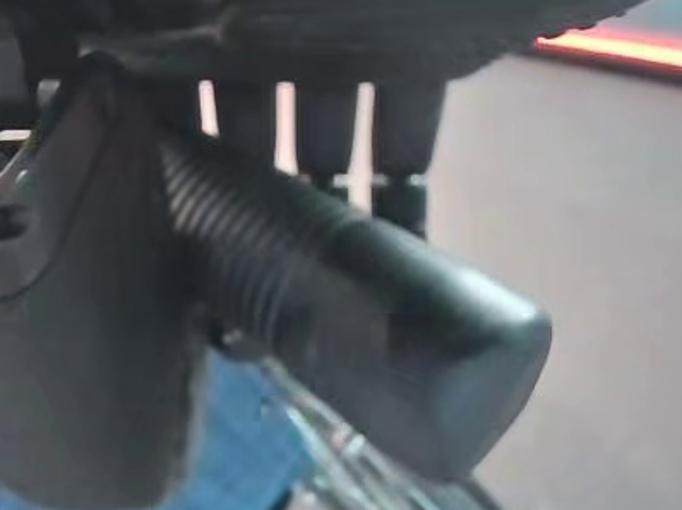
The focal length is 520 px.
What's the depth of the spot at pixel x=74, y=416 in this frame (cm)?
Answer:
7.7 cm
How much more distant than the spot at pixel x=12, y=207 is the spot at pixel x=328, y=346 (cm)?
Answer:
2.6 cm
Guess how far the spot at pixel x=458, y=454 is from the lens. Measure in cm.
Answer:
8.7 cm
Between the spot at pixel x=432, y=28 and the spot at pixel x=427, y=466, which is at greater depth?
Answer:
the spot at pixel x=427, y=466
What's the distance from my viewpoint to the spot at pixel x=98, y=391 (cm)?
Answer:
7.7 cm
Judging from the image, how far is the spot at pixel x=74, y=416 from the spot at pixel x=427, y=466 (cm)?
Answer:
5.8 cm
